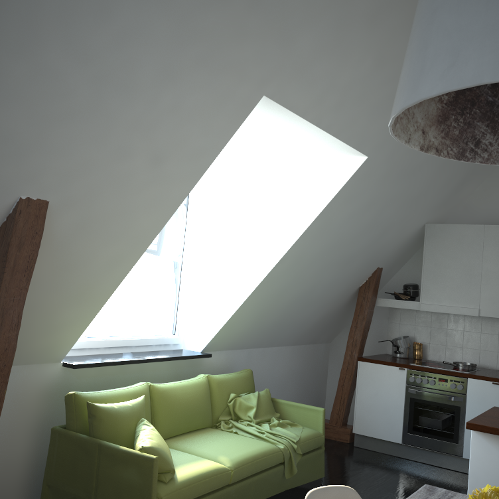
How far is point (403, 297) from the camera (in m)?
6.39
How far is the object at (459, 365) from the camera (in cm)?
593.4
